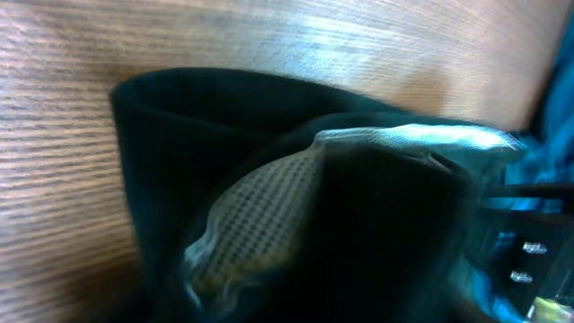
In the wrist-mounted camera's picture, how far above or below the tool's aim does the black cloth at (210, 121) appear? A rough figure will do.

up 4cm

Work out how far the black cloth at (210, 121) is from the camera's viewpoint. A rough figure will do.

about 9cm

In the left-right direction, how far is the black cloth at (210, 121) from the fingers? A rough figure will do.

left 2cm

